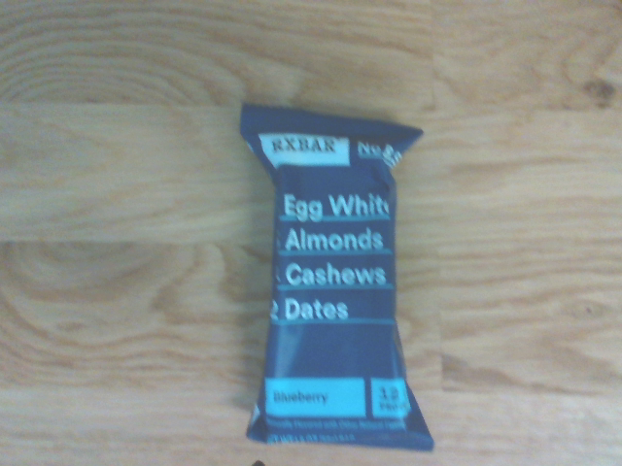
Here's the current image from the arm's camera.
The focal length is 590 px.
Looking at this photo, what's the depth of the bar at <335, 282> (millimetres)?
about 211mm
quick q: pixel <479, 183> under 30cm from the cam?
yes
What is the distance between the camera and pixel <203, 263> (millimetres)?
about 231mm
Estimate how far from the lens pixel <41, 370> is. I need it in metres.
about 0.227m
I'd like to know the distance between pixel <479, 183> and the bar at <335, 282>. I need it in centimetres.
about 7.4cm
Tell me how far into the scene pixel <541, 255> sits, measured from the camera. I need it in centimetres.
about 23.5cm
